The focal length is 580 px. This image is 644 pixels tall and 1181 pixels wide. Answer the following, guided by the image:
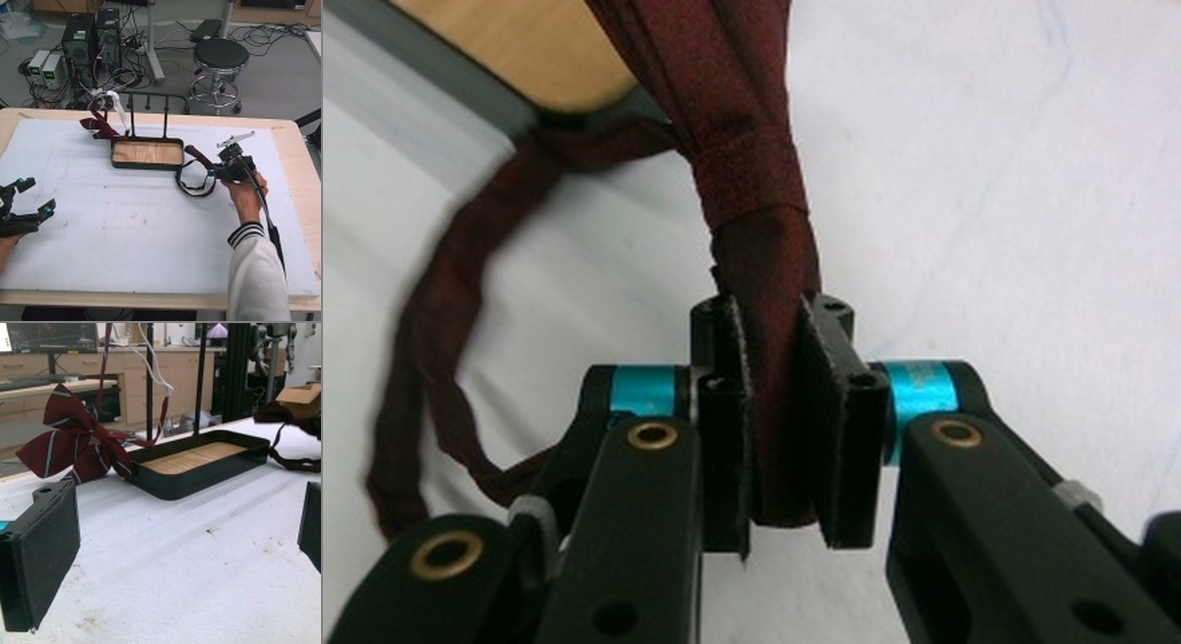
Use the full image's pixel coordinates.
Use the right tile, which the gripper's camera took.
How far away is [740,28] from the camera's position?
0.309 ft

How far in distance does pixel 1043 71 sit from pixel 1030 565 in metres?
0.199

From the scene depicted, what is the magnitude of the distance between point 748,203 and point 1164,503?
135 millimetres

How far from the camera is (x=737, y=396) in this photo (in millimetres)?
74

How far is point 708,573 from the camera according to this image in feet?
0.442

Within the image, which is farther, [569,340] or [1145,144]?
[1145,144]

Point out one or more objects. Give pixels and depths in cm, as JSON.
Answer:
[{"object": "strap", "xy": [440, 350], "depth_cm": 14.7}]

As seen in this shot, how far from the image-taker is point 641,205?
0.170 m

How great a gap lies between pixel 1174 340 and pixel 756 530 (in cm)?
12.6

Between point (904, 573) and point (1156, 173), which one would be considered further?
point (1156, 173)

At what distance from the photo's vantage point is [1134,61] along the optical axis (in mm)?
207

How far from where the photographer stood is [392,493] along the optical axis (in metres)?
0.133

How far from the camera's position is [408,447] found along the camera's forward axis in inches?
5.42

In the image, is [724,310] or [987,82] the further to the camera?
[987,82]

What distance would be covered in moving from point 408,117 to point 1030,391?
200 millimetres

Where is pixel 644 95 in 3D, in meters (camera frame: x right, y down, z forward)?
(-0.029, -0.059, 0.151)

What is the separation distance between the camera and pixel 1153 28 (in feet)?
0.700

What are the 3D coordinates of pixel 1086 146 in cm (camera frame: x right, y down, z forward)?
(10.5, -5.5, 19.2)
